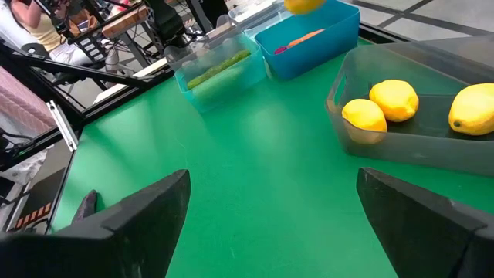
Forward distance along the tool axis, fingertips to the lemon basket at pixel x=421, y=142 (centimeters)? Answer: 15.1 centimeters
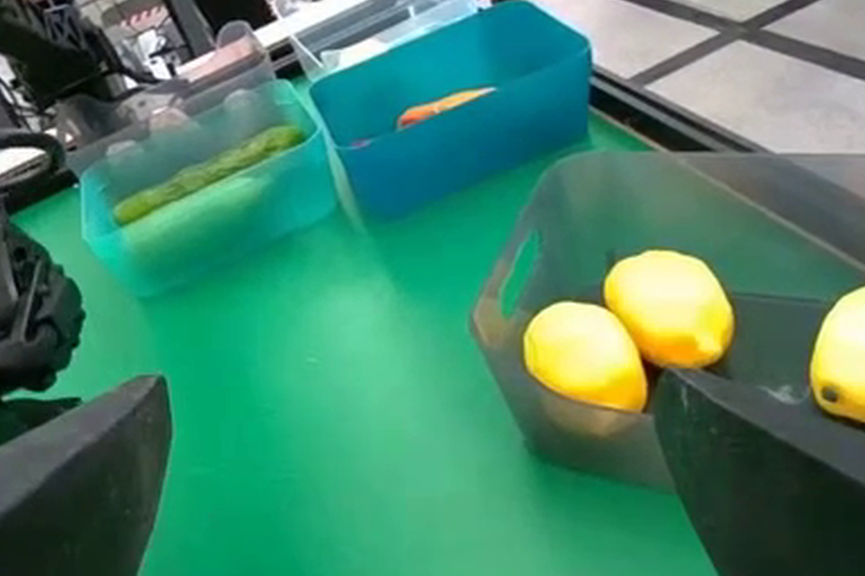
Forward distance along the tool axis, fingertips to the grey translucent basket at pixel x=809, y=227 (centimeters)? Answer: 24.5 centimeters
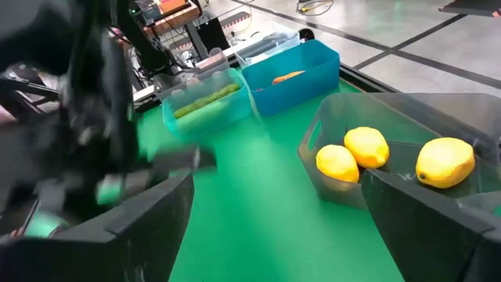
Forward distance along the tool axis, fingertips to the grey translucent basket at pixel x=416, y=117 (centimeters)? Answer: 24.3 centimeters
